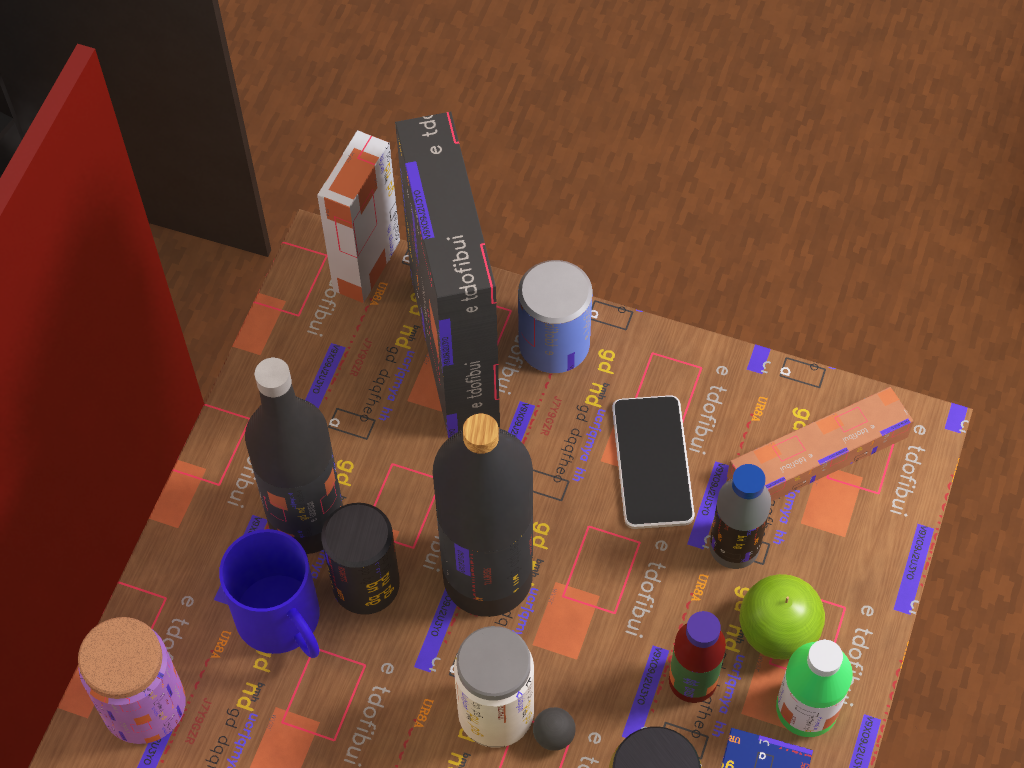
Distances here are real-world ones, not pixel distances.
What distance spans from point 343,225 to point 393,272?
15.3 cm

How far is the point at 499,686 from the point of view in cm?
174.9

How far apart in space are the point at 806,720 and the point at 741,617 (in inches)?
4.54

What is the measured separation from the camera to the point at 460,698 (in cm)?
179.4

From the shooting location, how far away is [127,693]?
1759 mm

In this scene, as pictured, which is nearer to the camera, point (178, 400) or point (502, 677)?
point (502, 677)

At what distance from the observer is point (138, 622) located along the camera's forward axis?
1.787 meters

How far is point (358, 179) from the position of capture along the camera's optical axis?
1.957m

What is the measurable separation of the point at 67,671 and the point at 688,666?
3.331 ft

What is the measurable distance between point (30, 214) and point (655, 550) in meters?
0.714

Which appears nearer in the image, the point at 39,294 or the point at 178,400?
the point at 39,294

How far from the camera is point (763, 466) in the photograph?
1.964 meters

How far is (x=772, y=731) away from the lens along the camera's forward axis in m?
1.873

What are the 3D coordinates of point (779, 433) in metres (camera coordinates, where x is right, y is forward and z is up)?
(0.272, 2.023, -0.050)

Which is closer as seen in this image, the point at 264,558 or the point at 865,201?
the point at 264,558

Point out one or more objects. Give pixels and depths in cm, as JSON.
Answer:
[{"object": "phone", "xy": [652, 462], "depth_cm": 200.0}, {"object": "bottle", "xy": [291, 458], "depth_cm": 179.3}]

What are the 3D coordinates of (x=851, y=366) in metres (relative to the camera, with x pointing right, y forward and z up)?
(0.529, 3.107, 0.027)

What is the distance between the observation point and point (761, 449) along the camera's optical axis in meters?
1.973
